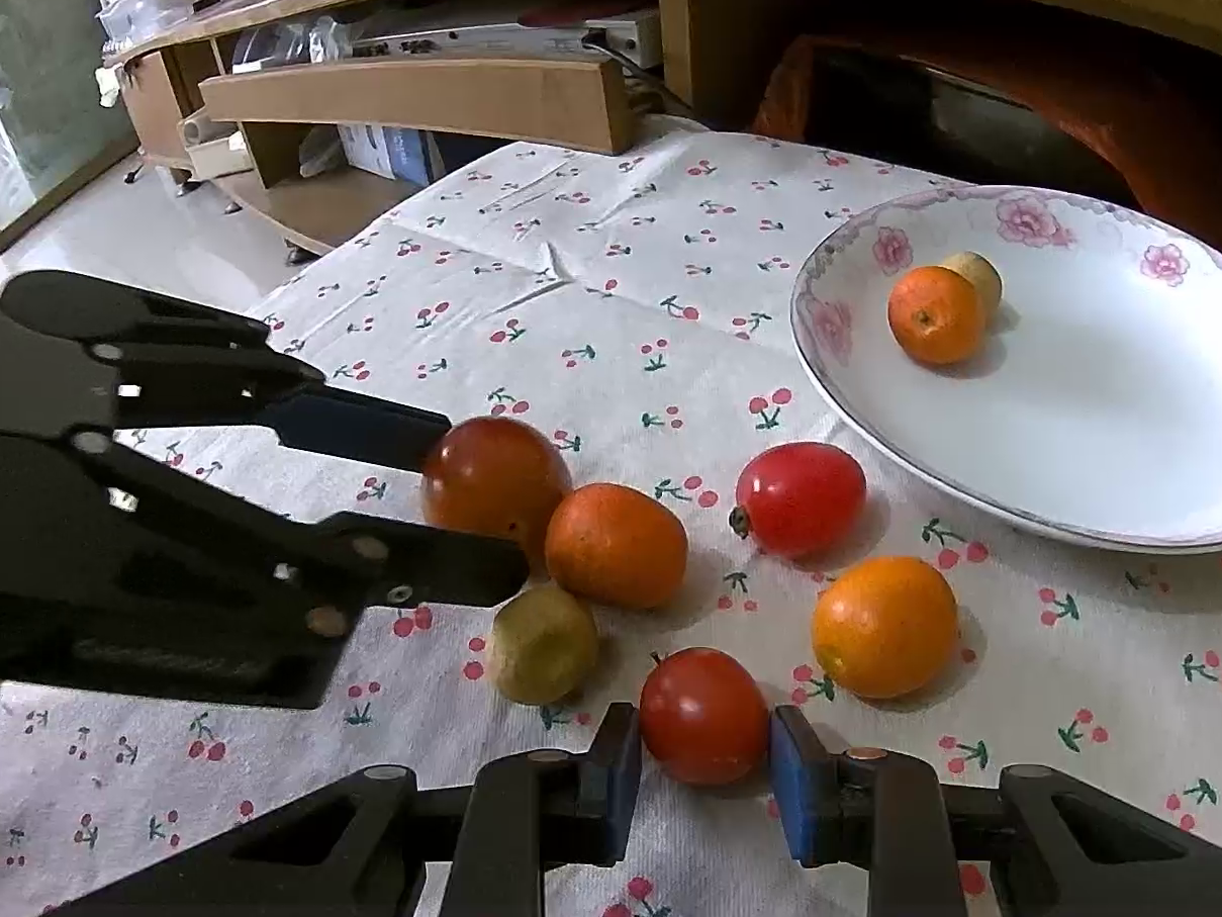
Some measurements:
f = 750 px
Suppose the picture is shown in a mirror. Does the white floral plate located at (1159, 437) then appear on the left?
Yes.

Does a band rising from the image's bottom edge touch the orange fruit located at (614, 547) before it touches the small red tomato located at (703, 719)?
No.

